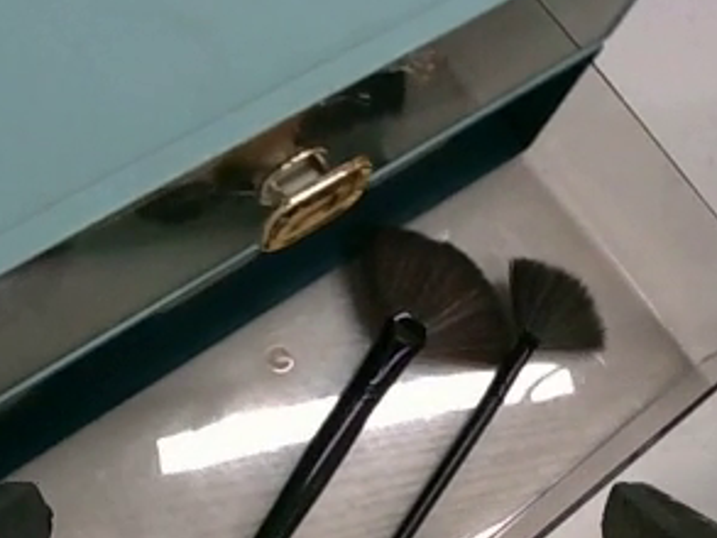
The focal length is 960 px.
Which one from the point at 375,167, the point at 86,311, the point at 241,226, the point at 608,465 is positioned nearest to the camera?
the point at 86,311

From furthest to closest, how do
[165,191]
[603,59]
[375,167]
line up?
[603,59]
[375,167]
[165,191]

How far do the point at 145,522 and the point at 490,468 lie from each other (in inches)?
5.56

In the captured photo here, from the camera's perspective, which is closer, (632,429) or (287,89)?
(287,89)

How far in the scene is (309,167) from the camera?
287 mm

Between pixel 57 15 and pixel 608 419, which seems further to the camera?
pixel 608 419

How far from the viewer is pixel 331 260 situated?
409 millimetres

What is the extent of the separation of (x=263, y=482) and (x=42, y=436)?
0.276 feet

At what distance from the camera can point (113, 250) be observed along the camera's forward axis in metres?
0.249

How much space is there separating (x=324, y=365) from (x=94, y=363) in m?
0.093

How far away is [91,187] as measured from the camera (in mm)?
231

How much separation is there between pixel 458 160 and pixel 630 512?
314 millimetres

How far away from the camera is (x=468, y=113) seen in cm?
35.7

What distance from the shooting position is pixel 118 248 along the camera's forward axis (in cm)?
25.0

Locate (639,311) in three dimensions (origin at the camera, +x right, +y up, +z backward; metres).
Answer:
(0.129, -0.020, -0.438)

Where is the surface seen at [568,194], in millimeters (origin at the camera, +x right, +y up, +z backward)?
(99, 34, -457)

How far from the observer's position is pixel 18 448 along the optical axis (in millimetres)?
348

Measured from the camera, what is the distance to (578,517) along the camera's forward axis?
1.280 feet

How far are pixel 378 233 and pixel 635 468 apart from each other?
0.150m

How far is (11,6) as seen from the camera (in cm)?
24.7

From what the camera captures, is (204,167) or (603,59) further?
(603,59)

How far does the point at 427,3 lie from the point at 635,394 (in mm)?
219

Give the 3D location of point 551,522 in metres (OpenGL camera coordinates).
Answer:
(0.079, -0.103, -0.380)
